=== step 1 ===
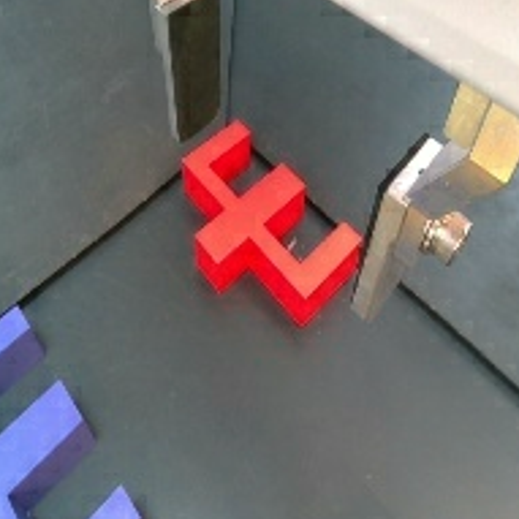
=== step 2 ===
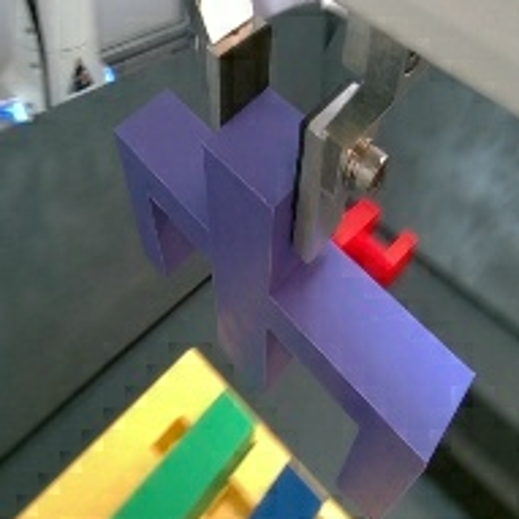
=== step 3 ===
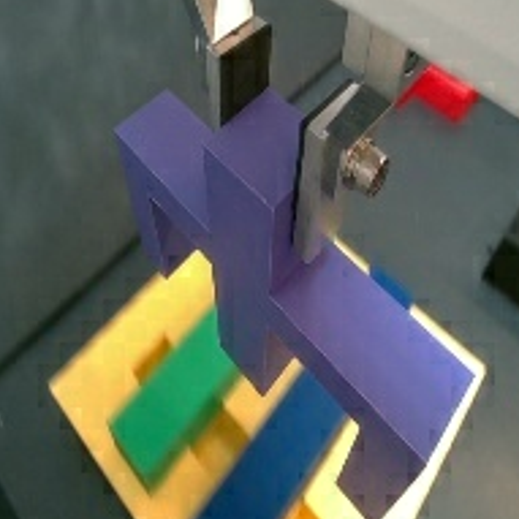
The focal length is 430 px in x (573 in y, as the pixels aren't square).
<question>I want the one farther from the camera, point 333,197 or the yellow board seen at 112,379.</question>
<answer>yellow board seen at 112,379</answer>
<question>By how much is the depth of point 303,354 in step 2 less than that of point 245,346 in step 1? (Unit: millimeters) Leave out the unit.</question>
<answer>180</answer>
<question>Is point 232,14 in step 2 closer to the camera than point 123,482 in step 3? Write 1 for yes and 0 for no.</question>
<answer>1</answer>
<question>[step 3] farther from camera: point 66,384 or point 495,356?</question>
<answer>point 495,356</answer>
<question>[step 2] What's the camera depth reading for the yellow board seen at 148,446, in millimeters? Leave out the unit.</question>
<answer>358</answer>
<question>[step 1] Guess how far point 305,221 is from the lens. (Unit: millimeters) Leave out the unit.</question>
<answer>396</answer>
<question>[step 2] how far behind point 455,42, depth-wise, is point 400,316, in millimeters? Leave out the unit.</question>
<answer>81</answer>
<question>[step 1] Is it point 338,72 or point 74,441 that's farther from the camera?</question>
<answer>point 338,72</answer>
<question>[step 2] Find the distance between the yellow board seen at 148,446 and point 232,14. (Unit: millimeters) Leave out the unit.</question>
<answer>301</answer>
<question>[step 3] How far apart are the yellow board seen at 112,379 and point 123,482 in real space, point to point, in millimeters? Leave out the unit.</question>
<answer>58</answer>
